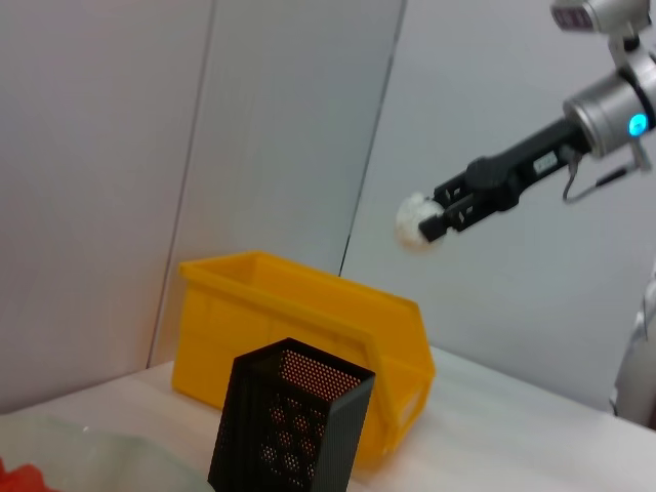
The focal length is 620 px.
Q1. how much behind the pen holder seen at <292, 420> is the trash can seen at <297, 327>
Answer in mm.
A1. 132 millimeters.

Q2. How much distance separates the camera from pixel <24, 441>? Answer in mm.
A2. 359 millimeters.

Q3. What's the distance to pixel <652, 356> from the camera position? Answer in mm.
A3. 2469 millimeters.

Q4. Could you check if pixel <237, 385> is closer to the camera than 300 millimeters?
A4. No.

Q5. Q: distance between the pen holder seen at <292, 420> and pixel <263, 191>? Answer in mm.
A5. 367 millimeters.

